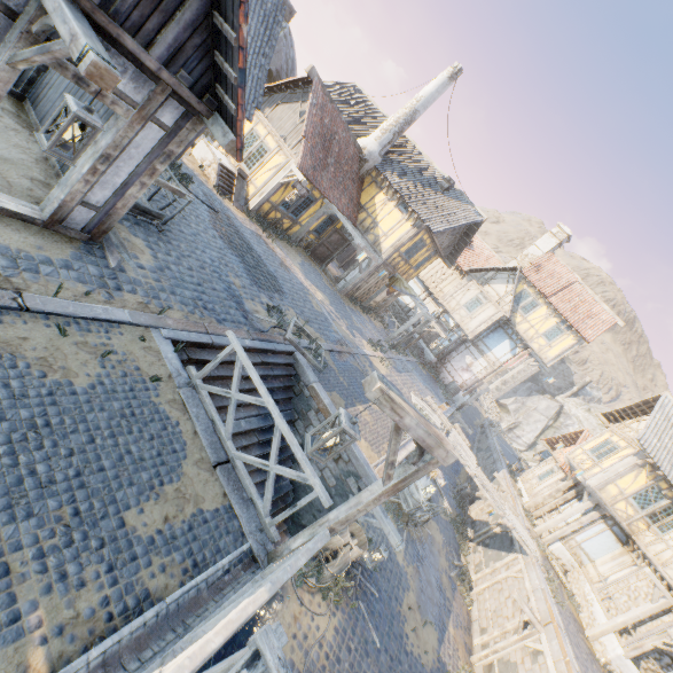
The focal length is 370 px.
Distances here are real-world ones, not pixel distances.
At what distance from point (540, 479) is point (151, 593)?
28.0 metres

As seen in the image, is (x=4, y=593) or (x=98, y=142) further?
(x=98, y=142)

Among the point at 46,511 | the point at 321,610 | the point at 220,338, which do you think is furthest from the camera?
the point at 321,610

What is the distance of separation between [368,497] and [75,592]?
2964 millimetres

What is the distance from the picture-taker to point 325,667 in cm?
875

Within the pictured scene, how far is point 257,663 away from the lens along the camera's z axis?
4427mm

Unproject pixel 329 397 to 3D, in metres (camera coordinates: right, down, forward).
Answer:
(-0.18, 1.70, 10.38)

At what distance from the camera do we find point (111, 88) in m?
3.40

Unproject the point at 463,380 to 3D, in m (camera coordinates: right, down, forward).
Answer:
(10.01, 3.38, 28.51)

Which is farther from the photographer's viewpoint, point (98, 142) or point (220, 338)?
point (220, 338)

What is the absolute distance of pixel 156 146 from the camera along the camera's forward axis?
5.69 meters

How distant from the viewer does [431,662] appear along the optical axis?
11.9 m

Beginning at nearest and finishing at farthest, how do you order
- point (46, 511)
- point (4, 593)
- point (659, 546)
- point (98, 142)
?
point (4, 593) < point (46, 511) < point (98, 142) < point (659, 546)

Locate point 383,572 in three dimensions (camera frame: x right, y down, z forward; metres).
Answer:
(1.66, 8.20, 12.92)

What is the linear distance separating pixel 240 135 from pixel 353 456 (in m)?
7.54

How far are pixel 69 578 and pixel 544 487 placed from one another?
27.6m

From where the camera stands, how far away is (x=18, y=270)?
16.3ft

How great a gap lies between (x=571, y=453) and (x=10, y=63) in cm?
2691

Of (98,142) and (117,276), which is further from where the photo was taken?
(117,276)

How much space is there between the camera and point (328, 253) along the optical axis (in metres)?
21.0

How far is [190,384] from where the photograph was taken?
6063 mm

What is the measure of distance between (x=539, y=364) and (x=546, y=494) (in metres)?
9.01

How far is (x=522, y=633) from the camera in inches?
518
